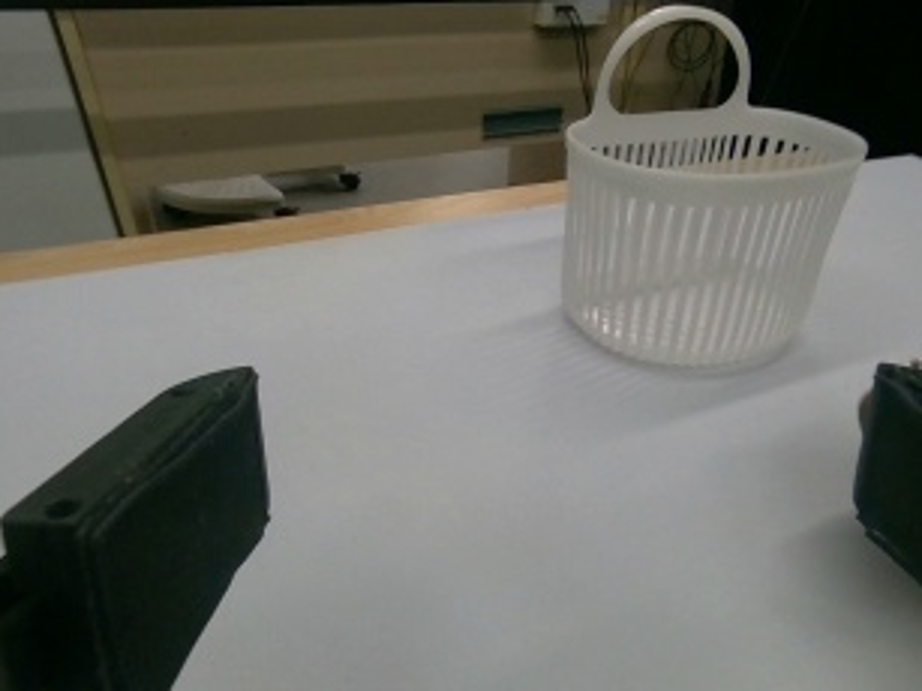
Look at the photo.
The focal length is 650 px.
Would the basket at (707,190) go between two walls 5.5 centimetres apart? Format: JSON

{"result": false}

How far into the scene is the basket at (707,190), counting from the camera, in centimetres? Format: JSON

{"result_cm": 24.6}

